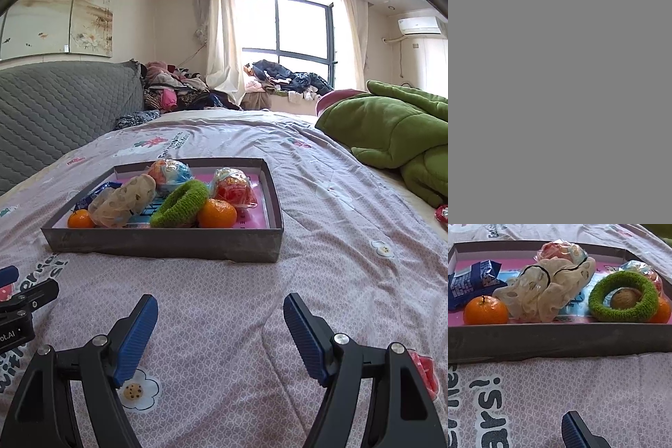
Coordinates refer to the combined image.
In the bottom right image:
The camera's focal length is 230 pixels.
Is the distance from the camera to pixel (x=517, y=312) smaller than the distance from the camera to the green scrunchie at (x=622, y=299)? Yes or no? yes
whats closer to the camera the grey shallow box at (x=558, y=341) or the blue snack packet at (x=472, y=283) the grey shallow box
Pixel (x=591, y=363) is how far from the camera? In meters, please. 0.187m
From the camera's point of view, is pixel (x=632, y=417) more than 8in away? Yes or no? no
